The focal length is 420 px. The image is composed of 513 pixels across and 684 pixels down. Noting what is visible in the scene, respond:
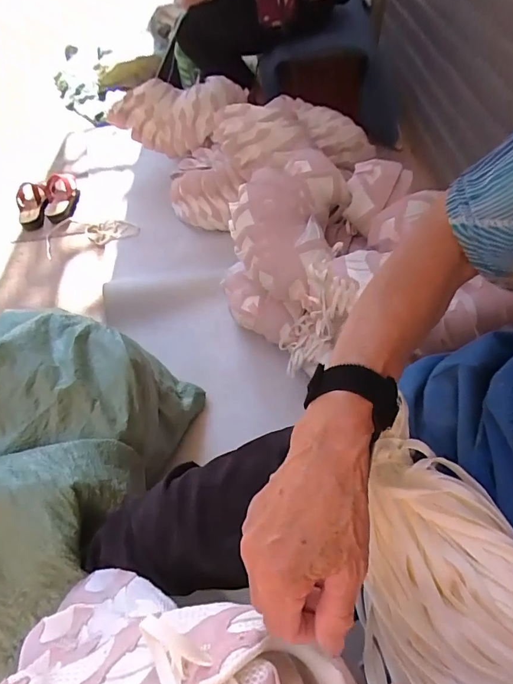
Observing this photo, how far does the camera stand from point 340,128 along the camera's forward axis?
44.94 inches

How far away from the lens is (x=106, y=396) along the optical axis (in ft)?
2.080

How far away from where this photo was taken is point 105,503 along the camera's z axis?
54.2 centimetres

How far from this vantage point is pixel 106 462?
57.4 centimetres

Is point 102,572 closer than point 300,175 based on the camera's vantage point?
Yes

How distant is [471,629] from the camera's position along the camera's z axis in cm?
27.0

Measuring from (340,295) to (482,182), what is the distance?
401 mm

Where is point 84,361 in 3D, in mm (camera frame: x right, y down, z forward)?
(-265, 30, 653)

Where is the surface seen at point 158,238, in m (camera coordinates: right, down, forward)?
(-0.301, -0.317, 1.302)

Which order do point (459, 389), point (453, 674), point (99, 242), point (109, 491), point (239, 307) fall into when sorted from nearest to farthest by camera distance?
point (453, 674), point (459, 389), point (109, 491), point (239, 307), point (99, 242)

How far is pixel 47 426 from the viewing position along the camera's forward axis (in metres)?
0.583

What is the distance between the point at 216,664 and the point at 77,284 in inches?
45.00

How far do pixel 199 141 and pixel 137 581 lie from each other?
1350 mm

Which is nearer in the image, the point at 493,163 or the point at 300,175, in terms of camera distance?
the point at 493,163

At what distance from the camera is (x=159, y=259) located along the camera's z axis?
1298 millimetres

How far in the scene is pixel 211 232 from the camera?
1.251 meters

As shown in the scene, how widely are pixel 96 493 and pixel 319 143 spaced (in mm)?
1032

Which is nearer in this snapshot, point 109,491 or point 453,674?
point 453,674

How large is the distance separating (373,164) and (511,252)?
598mm

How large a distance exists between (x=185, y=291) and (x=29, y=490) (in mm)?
669

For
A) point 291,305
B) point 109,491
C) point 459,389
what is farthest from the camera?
point 291,305

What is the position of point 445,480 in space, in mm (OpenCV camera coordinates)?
(139, 101, 312)

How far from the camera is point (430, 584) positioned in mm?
288
